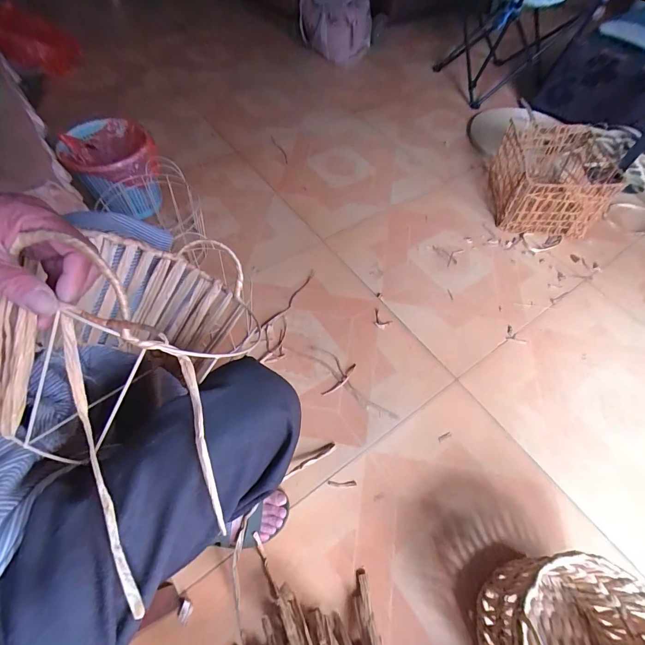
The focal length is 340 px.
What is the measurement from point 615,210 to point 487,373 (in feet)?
3.030

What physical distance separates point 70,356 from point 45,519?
0.141 metres

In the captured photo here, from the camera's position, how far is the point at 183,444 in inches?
11.88

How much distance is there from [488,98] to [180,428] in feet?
6.281

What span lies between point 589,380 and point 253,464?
934 mm

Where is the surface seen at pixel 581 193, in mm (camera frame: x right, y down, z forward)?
(767, -384, 1003)

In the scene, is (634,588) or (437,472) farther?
(437,472)

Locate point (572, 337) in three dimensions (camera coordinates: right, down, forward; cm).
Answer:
(70.0, 4.2, 94.6)

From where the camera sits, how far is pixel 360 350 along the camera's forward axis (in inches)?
34.80

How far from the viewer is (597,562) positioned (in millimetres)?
539

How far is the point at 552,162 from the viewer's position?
1.263 metres

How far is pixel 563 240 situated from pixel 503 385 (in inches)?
25.07

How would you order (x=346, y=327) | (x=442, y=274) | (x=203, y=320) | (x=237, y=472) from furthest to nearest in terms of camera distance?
(x=442, y=274)
(x=346, y=327)
(x=203, y=320)
(x=237, y=472)

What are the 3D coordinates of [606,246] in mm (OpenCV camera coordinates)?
(969, -260, 1152)

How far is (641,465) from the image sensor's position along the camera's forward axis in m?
0.764

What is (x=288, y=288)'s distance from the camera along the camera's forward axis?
101.1 cm

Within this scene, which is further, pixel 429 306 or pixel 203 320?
pixel 429 306

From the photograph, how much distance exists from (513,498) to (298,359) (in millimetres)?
567

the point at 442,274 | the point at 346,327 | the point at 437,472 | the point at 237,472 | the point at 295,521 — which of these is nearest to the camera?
the point at 237,472

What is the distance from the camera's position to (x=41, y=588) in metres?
0.260

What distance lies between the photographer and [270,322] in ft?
3.025

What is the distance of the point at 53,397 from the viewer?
41.0cm
